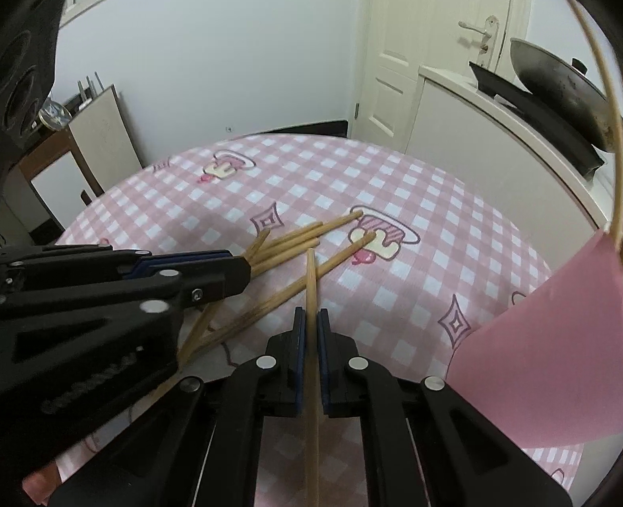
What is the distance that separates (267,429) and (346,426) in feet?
0.125

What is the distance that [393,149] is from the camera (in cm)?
119.2

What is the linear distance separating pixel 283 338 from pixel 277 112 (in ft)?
4.952

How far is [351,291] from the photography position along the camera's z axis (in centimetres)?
14.1

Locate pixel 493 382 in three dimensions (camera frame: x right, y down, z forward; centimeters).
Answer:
(7.7, 5.4, 7.1)

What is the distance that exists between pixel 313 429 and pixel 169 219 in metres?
0.175

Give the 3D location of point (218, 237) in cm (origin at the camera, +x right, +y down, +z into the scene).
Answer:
(-6.4, -1.1, 16.1)

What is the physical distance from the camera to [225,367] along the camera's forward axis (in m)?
0.113

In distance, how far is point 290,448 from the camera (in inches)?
3.55

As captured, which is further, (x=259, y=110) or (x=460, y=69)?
(x=259, y=110)

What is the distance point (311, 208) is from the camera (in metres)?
0.178

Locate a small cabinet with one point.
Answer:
[68, 158]

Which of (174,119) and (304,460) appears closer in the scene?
(304,460)

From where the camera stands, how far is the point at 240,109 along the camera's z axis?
47.44 inches

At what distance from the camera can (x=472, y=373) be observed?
0.294 ft

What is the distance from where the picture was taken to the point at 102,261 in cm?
7.5

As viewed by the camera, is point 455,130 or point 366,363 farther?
point 455,130

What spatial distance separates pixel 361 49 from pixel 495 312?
59.30 inches
